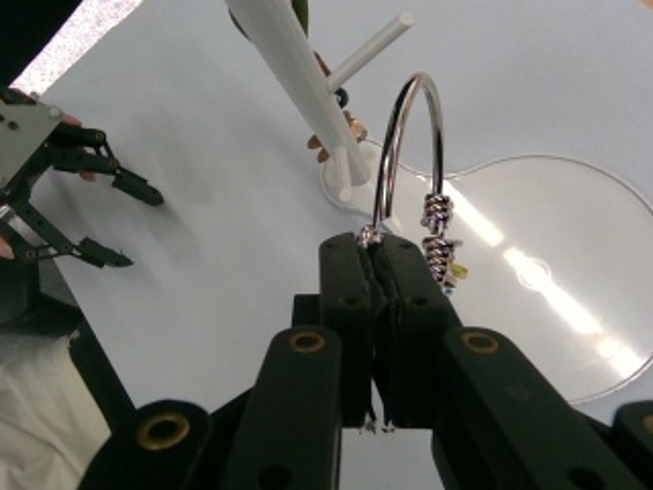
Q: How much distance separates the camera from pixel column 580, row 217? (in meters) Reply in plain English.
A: Pixel column 580, row 217 sits 0.299 m from the camera.
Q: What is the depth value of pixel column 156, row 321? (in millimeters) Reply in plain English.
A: From the lens, pixel column 156, row 321 is about 382 mm away.
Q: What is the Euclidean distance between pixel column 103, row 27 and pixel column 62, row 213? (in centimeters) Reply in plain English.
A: The Euclidean distance from pixel column 103, row 27 to pixel column 62, row 213 measures 120.8 cm.
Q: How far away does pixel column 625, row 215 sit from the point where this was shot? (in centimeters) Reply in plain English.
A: Measured from the camera, pixel column 625, row 215 is 29.2 cm away.
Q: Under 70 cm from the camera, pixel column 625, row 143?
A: yes
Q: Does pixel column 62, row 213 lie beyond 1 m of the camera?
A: no
